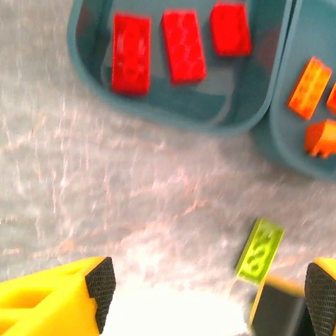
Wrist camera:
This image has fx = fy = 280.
Prompt: what length is the light green brick at column 259, row 251
Answer in cm. Number only.
Response: 6.8

Prompt: How far away from the viewer does the light green brick at column 259, row 251 sit, in cm? Number only.
Response: 29.2

